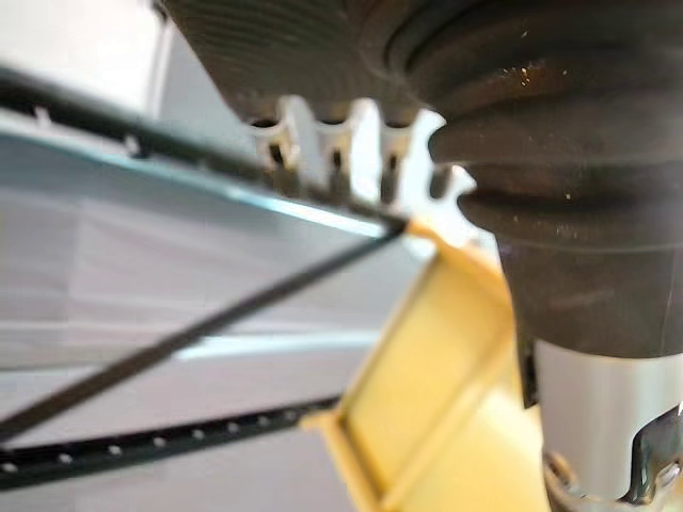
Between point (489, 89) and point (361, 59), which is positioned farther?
point (361, 59)

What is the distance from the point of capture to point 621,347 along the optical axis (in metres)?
0.060

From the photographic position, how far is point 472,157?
58mm

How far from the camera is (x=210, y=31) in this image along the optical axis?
0.073 m

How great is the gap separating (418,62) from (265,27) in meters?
0.039

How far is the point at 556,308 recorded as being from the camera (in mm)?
64

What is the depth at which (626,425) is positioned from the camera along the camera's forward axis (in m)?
0.064

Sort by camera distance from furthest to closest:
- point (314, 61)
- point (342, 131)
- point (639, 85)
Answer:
point (342, 131)
point (314, 61)
point (639, 85)

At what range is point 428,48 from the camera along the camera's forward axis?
0.201 ft

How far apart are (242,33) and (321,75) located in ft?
0.081

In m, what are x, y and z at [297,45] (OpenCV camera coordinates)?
(-0.014, -0.055, 0.082)

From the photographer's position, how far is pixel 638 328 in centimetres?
5.9

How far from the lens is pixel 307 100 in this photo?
110 millimetres

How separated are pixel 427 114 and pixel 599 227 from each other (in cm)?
8.2

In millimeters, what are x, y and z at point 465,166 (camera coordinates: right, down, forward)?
(22, -19, 62)

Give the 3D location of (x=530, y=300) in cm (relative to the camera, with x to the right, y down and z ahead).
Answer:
(3.6, 0.7, 6.6)

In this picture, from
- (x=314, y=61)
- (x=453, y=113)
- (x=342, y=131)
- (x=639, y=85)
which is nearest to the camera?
(x=639, y=85)

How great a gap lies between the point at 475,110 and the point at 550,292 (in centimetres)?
3.8

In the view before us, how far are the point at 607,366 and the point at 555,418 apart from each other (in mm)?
18

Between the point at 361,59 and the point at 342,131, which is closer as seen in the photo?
the point at 361,59

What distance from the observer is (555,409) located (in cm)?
7.1

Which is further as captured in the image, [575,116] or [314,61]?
[314,61]

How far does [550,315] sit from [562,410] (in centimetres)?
2.3
